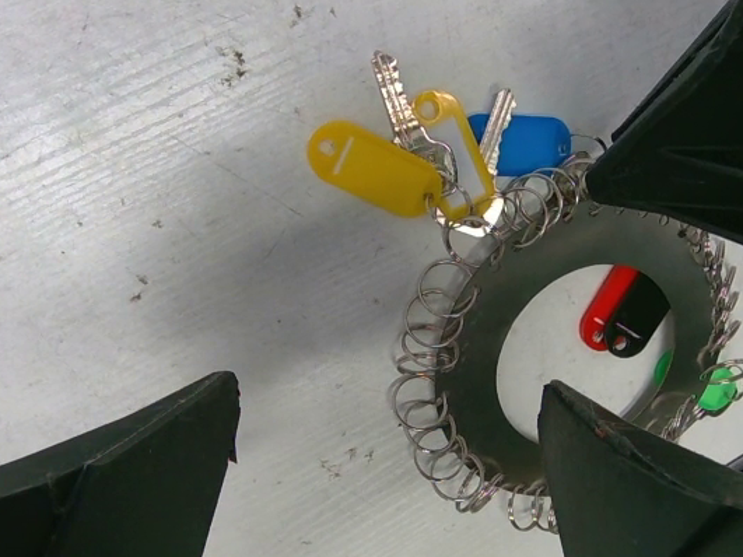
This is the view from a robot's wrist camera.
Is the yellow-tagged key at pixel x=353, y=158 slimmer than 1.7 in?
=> Yes
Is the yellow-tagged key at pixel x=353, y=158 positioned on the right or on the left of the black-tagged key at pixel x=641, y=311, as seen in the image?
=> Left
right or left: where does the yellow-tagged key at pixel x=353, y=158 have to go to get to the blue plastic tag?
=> Right
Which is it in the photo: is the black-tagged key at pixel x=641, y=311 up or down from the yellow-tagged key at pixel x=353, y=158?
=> Down
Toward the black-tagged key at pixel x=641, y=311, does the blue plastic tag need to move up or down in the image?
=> Down
